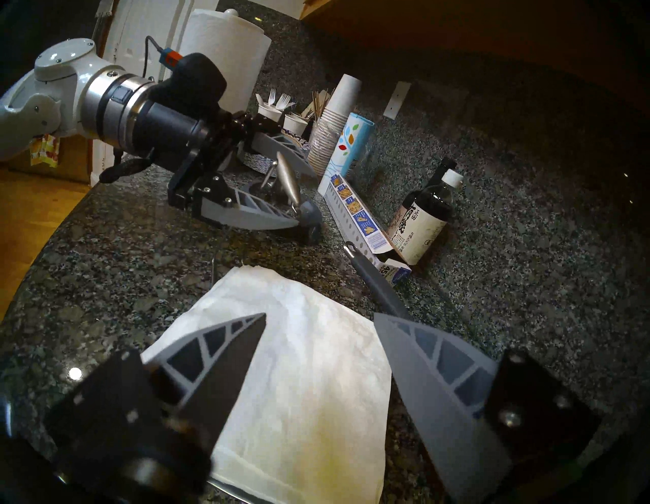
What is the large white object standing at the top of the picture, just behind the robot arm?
A roll of paper towels
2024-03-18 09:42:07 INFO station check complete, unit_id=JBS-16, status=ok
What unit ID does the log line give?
JBS-16
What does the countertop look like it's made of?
Speckled stone, like granite
Which lies at the greater depth: point (529, 315) or point (193, 195)? Answer in a sentence.
Of point (529, 315) and point (193, 195), the camera is farther from point (529, 315).
I'm wondering how far the point at (298, 369) is from point (193, 195). Answer in a sentence.
The distance from point (193, 195) to the point at (298, 369) is 16.0 centimeters.
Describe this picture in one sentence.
Robot grippers reach over a dark speckled countertop that holds a white cloth or napkin, a box, a dark bottle, stacked cups and a roll of paper towels.
Is the point at (298, 369) nearer to the camera than point (518, 66), or the other way round? Answer in a sentence.
Of point (518, 66) and the point at (298, 369), nearest the camera position is the point at (298, 369).
